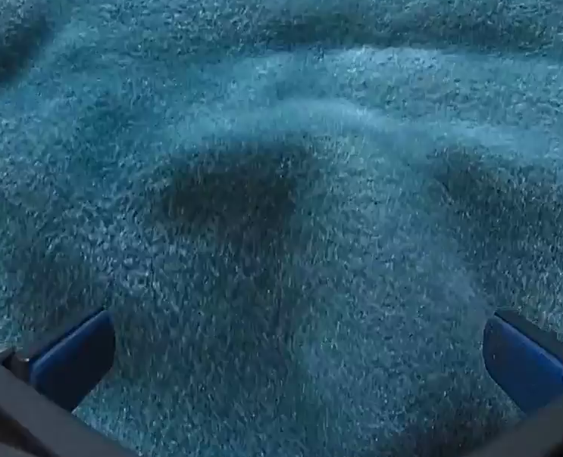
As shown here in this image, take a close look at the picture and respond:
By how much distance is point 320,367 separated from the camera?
147 millimetres

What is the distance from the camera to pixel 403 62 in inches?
8.57

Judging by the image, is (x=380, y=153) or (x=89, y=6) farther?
(x=89, y=6)

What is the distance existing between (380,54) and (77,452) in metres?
0.198

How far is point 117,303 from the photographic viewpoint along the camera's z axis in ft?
0.545

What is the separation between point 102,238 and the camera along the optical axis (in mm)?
176

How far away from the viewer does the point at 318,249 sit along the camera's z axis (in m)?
0.160

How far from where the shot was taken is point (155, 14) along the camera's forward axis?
0.785 ft

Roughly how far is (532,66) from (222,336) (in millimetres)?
169

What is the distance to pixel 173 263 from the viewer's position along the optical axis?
6.80 inches

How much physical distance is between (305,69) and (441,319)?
0.114 metres

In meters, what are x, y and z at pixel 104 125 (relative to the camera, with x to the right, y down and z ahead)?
(-0.065, -0.037, 0.200)

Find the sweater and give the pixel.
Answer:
(295, 81)

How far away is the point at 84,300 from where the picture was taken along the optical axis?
0.166 metres

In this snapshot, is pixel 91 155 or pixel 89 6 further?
pixel 89 6

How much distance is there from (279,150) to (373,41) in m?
0.086

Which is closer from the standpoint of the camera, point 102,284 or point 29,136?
point 102,284

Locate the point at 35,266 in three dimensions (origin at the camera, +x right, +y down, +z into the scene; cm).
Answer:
(-7.8, 1.3, 16.9)
